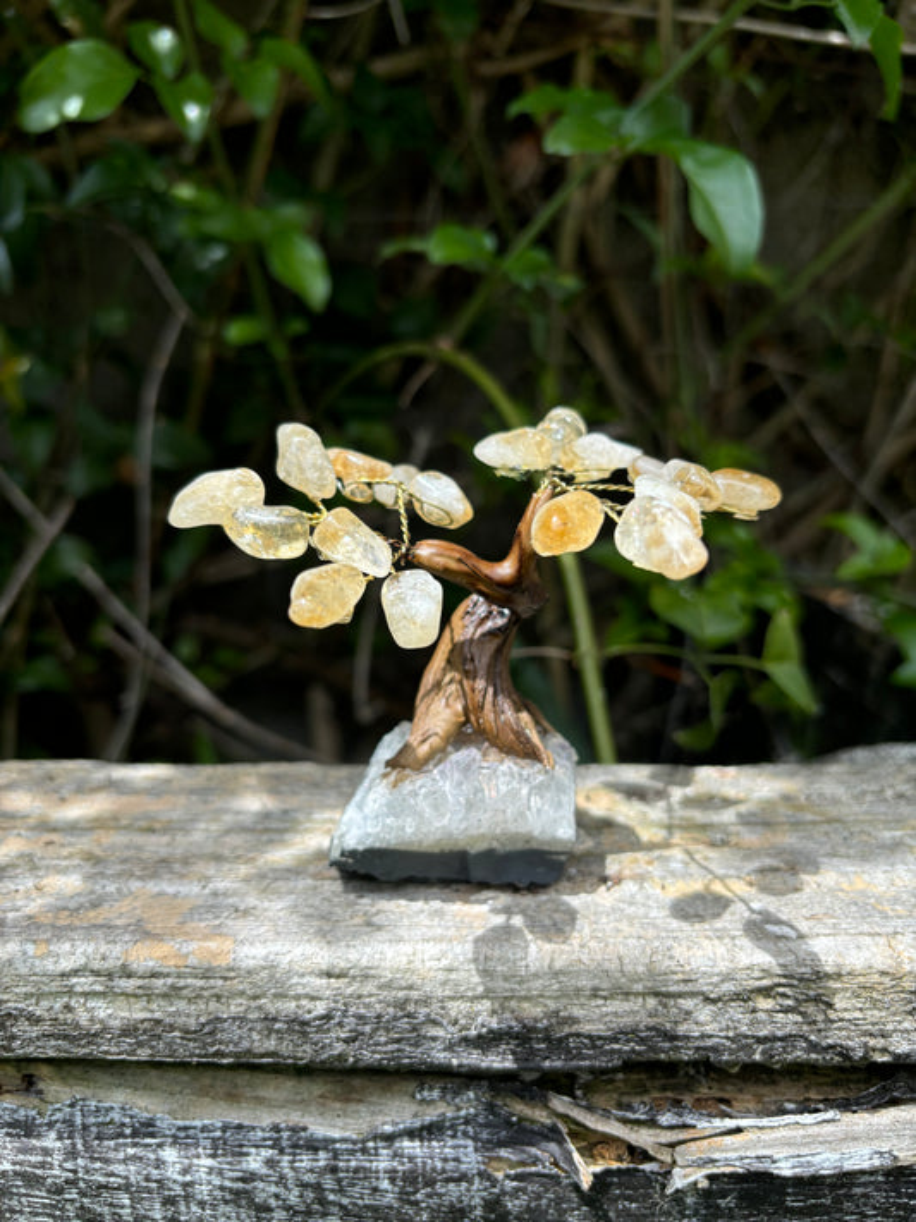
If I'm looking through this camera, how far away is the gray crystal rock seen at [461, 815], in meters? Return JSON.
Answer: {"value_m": 0.381}
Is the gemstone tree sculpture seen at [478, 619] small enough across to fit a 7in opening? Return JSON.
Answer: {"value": true}
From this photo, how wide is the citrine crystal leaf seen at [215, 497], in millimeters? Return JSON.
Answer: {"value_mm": 12}
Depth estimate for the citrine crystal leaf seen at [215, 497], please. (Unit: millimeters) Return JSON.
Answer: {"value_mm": 351}
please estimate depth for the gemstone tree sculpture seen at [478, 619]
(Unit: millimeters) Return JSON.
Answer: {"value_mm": 393}
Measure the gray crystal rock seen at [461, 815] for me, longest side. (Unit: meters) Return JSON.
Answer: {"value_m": 0.062}
